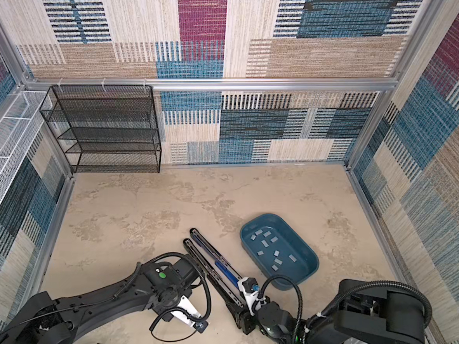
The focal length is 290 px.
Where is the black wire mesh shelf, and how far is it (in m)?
(100, 128), 1.123 m
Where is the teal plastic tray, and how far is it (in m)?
(275, 246), 0.993 m
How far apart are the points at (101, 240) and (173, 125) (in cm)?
49.5
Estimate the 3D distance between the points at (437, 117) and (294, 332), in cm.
70.2
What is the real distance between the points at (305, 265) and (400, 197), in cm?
39.5
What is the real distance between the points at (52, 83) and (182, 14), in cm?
46.3
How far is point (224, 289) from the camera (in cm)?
87.8
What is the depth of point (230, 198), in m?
1.13
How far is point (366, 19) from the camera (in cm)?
83.5
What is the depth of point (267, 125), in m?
1.13
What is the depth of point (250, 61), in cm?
93.0
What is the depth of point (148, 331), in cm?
67.6
